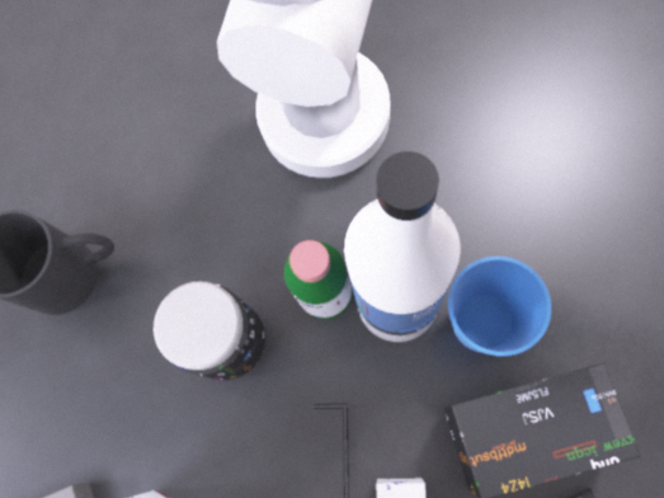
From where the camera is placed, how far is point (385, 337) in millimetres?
554

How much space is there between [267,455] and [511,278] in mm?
271

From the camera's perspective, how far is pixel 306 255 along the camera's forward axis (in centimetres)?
46.6

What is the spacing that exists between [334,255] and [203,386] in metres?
0.19

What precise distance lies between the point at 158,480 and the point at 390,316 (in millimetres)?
283

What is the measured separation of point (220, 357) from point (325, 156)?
8.79 inches

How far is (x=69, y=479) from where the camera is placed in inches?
21.99

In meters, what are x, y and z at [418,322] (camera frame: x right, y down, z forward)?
(0.068, 0.058, 0.473)

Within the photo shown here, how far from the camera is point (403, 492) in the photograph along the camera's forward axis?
0.49 metres

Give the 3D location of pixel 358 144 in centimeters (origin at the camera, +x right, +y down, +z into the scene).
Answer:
(2.6, -10.1, 58.9)

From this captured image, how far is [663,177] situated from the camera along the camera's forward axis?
1.931ft

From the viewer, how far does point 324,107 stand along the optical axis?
540 millimetres

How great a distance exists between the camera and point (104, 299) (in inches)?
23.82

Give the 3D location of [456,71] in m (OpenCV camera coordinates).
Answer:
(0.131, -0.186, 0.640)

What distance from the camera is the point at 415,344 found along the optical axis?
0.56m

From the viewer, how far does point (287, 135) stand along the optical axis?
1.964ft
